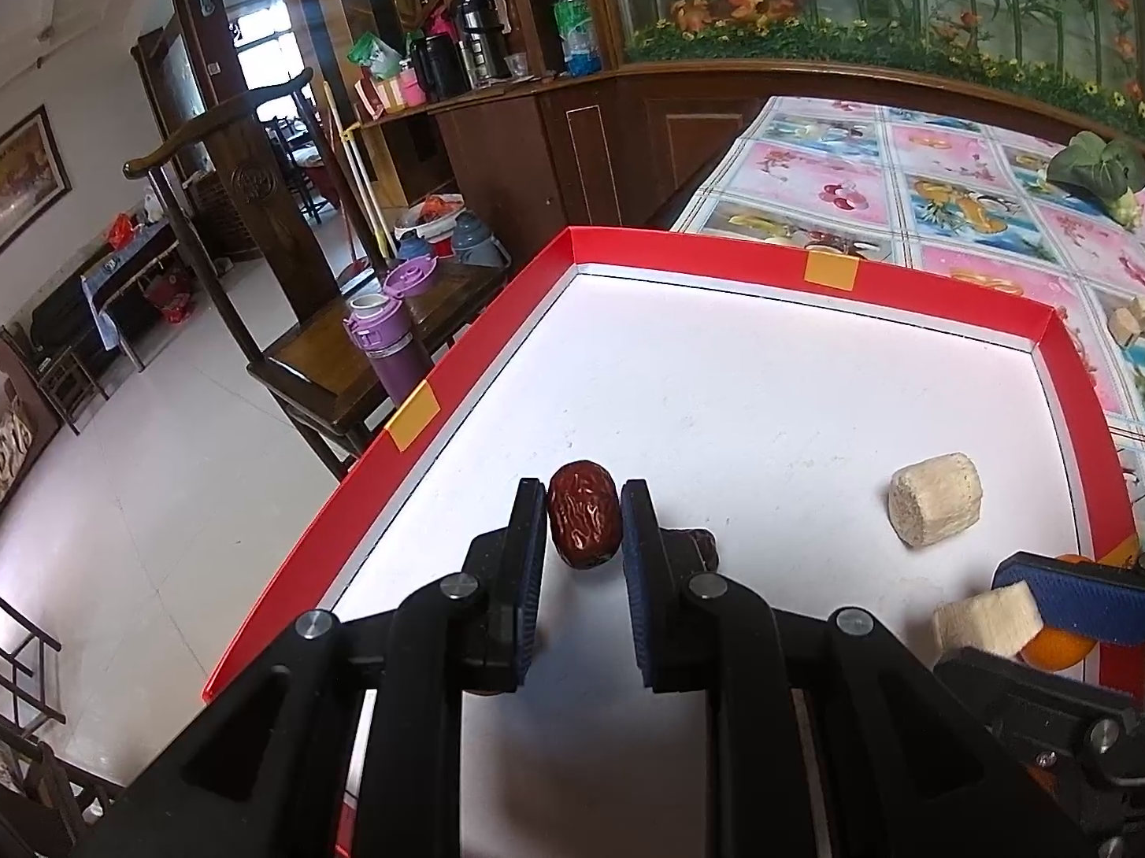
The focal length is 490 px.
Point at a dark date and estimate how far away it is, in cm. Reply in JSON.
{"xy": [585, 518], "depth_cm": 11.4}
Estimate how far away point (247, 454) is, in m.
1.369
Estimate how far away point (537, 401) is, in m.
0.195
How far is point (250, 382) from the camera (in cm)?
173.0
